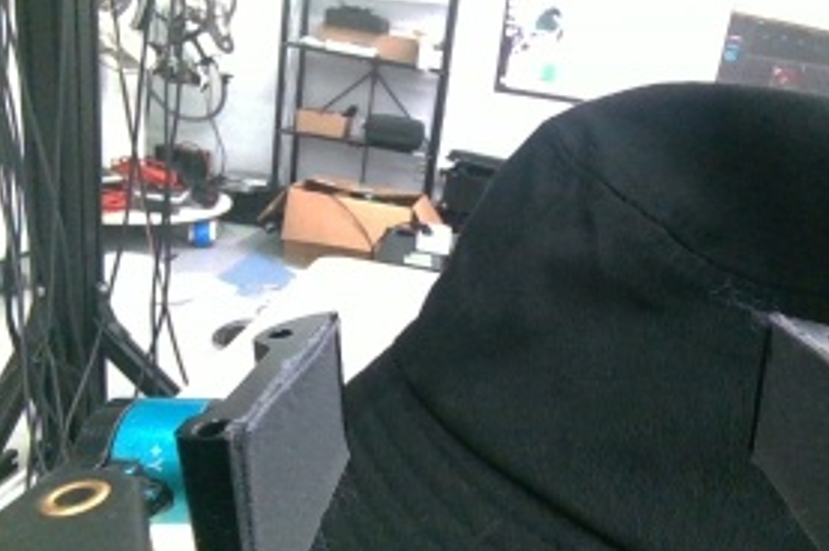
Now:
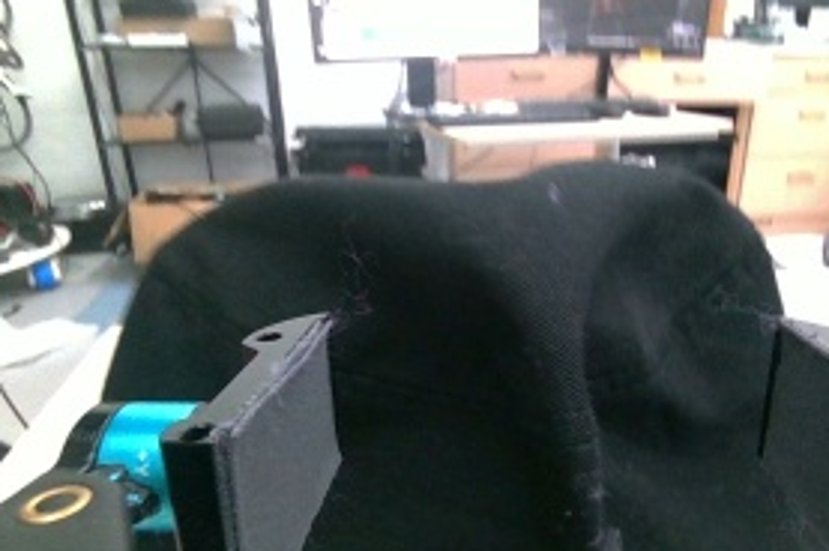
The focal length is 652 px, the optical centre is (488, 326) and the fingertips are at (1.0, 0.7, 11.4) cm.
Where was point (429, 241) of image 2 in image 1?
[824, 132]
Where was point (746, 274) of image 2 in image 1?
out of view
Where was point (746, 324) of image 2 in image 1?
out of view
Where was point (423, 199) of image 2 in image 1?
[818, 102]
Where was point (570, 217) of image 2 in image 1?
out of view
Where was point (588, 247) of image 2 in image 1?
out of view
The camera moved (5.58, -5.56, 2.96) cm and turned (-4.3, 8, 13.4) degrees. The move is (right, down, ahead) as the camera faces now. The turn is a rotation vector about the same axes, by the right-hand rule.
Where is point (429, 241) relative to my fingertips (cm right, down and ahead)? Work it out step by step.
Match in image 1: (824, 132)
Lens distortion: small
Without the rotation = (824, 132) rotated by (4.3, -8, -13.4) degrees = (667, 29)
Parallax in x = 667 - 429 = 238 px
Pixels from centre = 667 - 488 = 179 px
Depth = (focal length · move right - pixels from centre · move ahead) / parallax = (652 · 5.58 - 179 · 2.96) / 238 = (3638.16 - 529.84) / 238 = 3108.32 / 238 = 13.1 cm
Right of the camera = (x - centre x) · depth / focal length = (429 - 488) · 13.1 / 652 = -1.2 cm
Down from the camera = (y - centre y) · depth / focal length = (241 - 326) · 13.1 / 652 = -1.7 cm
Offset = (right, down, depth) - fingertips = (-1.2, -1.7, 13.1) - (1.0, 0.7, 11.4) = (-2.2, -2.4, 1.7) cm
Between the fingers? no
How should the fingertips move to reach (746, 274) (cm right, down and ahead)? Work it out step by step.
Match in image 1: out of view, so can't triangulate
Estimated depth ≈ 17.6 cm
Right of the camera = (x - centre x) · depth / focal length = (746 - 488) · 17.6 / 652 = 7.0 cm
Down from the camera = (y - centre y) · depth / focal length = (274 - 326) · 17.6 / 652 = -1.4 cm
Offset = (right, down, depth) - fingertips = (7.0, -1.4, 17.6) - (1.0, 0.7, 11.4) = (6.0, -2.1, 6.2) cm
Between the fingers? no
